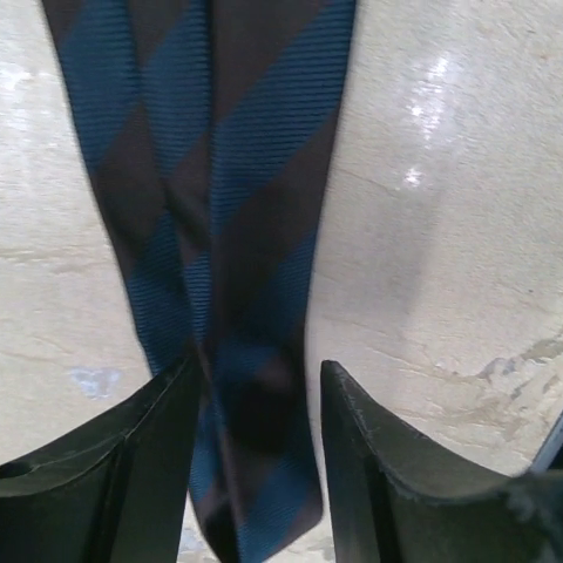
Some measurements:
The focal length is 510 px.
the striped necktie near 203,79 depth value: 5 in
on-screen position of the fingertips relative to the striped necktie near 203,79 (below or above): Below
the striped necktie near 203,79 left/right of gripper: Left
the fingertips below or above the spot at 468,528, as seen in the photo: Above
